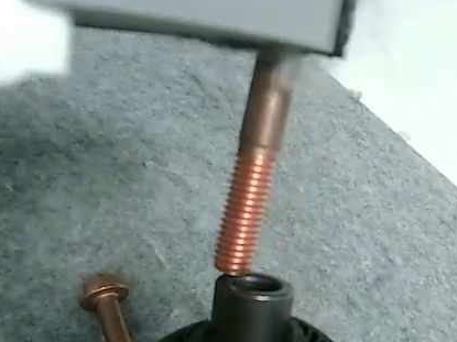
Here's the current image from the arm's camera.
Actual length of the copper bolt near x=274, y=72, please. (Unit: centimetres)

5.4 cm.

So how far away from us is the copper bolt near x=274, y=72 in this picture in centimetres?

11.9 cm.

